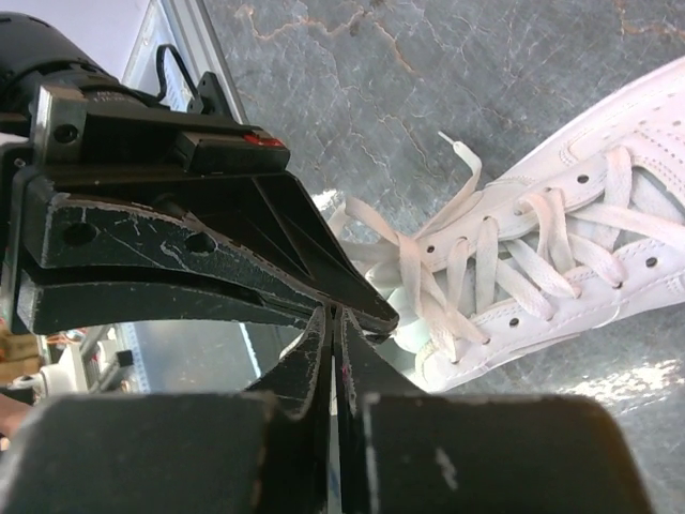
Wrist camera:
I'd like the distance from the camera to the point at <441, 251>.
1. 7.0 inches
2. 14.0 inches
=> 1
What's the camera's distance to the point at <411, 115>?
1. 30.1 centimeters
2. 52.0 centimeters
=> 1
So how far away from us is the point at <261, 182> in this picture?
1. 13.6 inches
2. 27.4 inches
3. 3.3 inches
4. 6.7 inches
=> 4
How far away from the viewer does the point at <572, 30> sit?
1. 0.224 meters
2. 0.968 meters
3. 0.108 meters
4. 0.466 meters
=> 1
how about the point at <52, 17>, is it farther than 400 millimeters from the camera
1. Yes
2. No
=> 1
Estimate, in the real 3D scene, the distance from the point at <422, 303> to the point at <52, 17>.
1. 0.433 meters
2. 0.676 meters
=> 2
